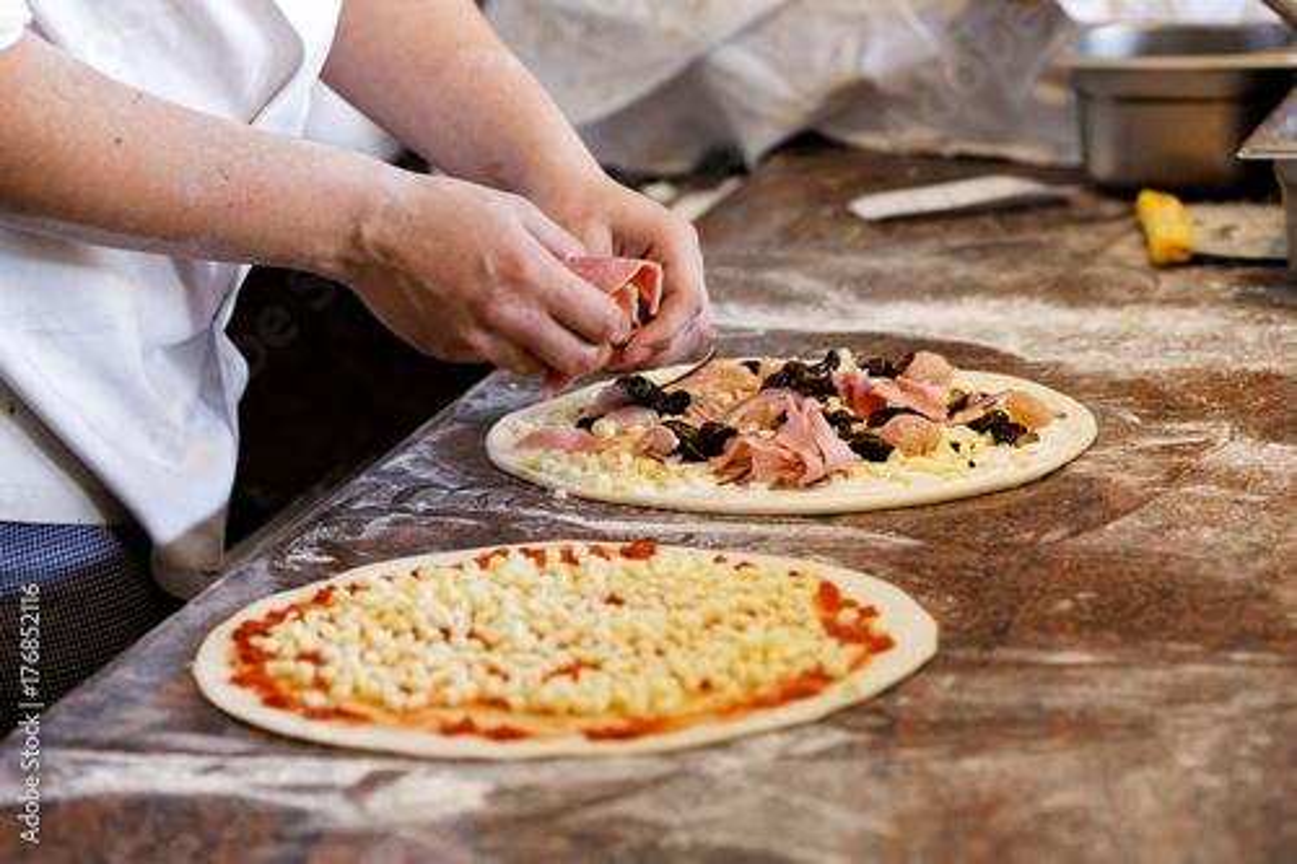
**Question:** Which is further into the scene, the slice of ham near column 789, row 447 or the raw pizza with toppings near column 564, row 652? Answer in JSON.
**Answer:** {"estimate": "slice of ham"}

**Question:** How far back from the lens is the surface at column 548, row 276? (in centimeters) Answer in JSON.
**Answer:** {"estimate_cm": 115.1}

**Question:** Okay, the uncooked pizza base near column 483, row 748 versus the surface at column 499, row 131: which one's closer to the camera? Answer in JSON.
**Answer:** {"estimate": "uncooked pizza base near column 483, row 748"}

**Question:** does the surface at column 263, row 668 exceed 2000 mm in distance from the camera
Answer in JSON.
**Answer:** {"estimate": false}

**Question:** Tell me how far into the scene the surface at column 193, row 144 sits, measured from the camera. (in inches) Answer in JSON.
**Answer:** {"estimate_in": 43.4}

